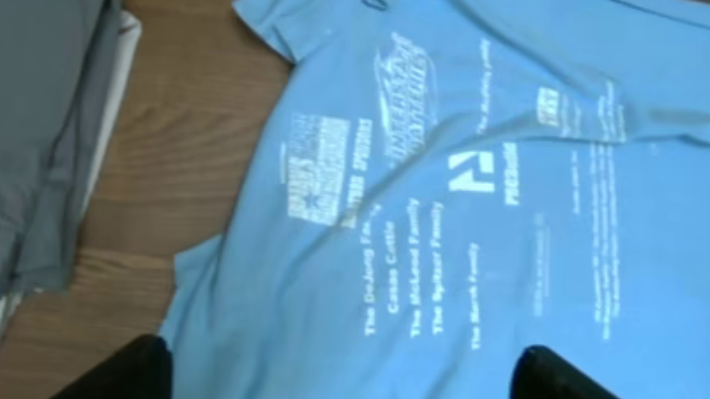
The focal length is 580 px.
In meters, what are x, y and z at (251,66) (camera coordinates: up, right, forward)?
(0.116, -0.090, 0.492)

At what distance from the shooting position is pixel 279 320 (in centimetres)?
47.1

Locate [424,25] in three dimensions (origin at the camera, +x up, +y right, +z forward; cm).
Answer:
(16.0, 6.4, 51.9)

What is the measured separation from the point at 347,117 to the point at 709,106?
1.157 feet

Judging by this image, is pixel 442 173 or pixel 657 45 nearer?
pixel 442 173

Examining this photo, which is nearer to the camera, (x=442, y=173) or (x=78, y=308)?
(x=78, y=308)

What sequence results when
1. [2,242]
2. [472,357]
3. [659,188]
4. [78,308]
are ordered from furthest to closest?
[659,188], [472,357], [78,308], [2,242]

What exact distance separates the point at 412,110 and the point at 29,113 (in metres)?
0.303

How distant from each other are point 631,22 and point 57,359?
58.9 centimetres

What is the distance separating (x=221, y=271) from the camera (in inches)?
18.26

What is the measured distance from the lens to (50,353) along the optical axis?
0.444 m

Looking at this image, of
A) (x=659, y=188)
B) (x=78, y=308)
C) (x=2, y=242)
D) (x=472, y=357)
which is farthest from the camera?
(x=659, y=188)

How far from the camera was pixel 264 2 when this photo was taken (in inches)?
19.45

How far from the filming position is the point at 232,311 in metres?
0.464

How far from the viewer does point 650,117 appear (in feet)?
1.765

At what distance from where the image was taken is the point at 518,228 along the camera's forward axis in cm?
50.9

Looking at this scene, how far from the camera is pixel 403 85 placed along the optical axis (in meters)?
0.509

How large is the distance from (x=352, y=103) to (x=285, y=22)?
9.3cm

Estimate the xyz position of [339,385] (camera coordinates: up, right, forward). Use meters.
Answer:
(-0.150, -0.012, 0.472)

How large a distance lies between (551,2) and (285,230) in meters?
0.332

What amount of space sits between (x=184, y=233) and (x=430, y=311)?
0.214 m

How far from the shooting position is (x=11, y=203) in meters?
0.383

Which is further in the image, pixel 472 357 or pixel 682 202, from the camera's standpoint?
pixel 682 202
